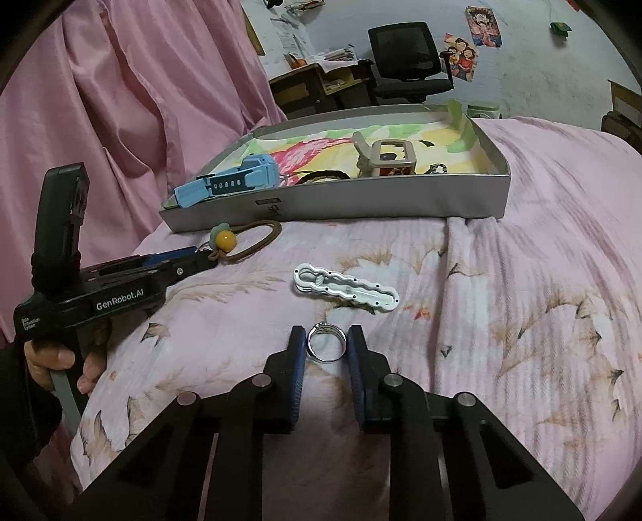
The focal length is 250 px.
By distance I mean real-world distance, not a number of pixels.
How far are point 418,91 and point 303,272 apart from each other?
5.007ft

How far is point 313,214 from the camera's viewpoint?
18.5 centimetres

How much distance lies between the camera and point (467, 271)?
108mm

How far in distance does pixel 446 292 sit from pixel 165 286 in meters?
0.17

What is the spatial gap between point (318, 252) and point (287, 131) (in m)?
0.32

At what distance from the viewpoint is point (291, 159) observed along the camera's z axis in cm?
30.1

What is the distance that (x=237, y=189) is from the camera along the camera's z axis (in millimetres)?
210

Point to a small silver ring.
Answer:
(326,348)

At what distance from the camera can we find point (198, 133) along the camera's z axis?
0.65m

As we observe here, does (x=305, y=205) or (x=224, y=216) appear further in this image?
(x=224, y=216)

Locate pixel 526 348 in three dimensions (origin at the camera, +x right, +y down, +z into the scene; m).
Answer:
(0.090, 0.034, 0.077)

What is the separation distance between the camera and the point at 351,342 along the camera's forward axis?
10.2 cm

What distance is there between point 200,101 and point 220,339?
88.3 cm

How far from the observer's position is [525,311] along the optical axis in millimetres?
85

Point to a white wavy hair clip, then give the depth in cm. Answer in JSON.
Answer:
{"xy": [345, 287], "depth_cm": 12.8}

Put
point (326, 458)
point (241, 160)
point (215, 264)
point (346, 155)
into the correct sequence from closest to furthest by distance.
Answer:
point (326, 458)
point (215, 264)
point (346, 155)
point (241, 160)

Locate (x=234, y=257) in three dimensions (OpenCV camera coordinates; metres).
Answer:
(-0.060, -0.009, 0.163)

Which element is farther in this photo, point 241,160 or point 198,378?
point 241,160

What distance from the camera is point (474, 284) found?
10.3 centimetres
